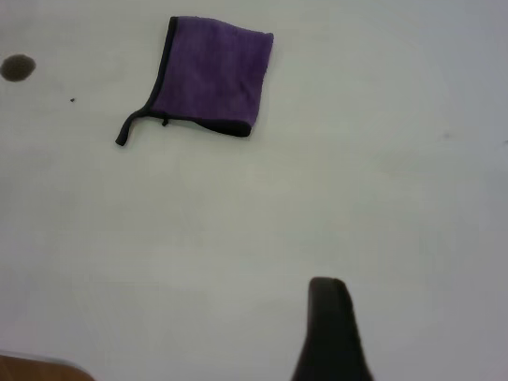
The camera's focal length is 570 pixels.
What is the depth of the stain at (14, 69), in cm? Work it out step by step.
True size ~ 3.4 cm
Edges: (5, 79), (28, 56)
Apparent size = sqrt((28 - 5)**2 + (79 - 56)**2) = 33 px
Depth = focal length * true size / apparent size = 570 * 3.4 / 33 = 58.7 cm
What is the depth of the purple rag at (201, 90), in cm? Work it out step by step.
True size ~ 10.6 cm
Edges: (156, 79), (259, 105)
Apparent size = sqrt((259 - 156)**2 + (105 - 79)**2) = 106 px
Depth = focal length * true size / apparent size = 570 * 10.6 / 106 = 57.0 cm
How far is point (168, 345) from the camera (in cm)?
44.9
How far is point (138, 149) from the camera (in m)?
0.542
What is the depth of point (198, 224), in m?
0.503
